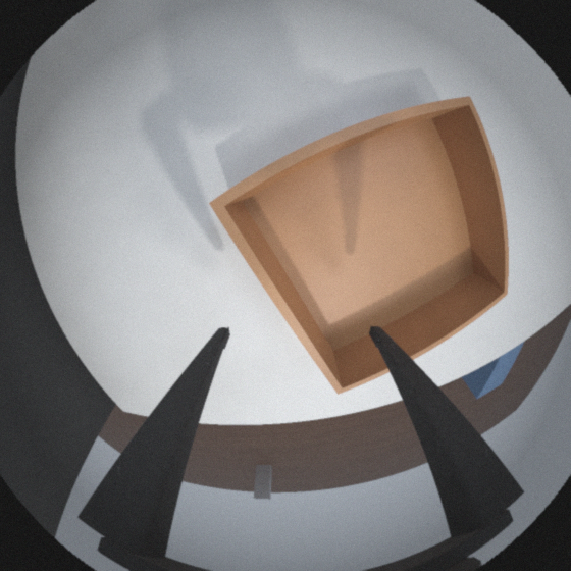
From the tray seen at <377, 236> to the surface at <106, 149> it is 24.5 cm.
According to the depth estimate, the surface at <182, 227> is 14.7 cm from the camera.
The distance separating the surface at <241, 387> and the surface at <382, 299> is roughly 17.7 cm.
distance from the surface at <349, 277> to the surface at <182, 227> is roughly 13.6 cm
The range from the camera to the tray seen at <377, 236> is 14.6 cm.
